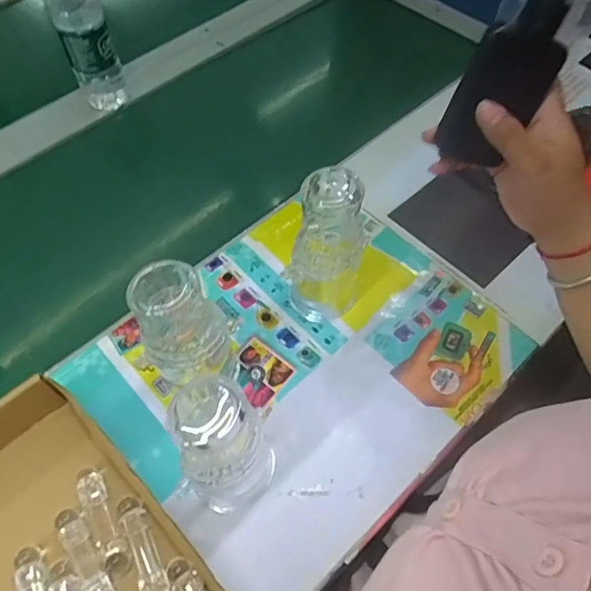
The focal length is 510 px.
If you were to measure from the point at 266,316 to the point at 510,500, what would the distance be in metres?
0.332

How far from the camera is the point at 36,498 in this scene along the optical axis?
1.563ft

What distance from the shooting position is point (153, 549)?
44.2 cm

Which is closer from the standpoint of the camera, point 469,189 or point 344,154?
point 469,189

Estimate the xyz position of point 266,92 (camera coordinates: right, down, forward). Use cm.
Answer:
(-7.2, -49.4, 124.7)

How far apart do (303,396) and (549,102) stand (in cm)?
33.7

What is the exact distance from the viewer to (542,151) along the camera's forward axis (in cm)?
34.5

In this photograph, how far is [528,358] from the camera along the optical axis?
21.41 inches

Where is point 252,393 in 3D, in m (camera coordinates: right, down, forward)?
(-0.044, 0.101, 0.525)

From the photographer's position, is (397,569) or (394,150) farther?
(394,150)

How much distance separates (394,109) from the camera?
1.176 metres

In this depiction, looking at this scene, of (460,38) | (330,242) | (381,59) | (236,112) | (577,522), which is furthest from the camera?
(236,112)

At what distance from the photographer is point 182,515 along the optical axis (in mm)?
458

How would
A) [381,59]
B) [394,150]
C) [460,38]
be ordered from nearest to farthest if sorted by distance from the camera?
[394,150]
[460,38]
[381,59]

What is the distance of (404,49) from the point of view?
0.958 m

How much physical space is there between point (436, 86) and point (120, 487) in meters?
0.951

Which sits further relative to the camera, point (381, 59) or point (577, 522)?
point (381, 59)

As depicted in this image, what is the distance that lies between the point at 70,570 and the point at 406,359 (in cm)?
36.6

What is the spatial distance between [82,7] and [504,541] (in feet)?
2.405

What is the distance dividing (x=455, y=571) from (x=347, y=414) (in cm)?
23.6

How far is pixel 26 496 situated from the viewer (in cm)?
47.4

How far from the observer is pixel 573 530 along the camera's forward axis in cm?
25.3

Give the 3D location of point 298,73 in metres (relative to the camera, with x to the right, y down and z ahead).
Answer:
(0.007, -0.505, 1.165)
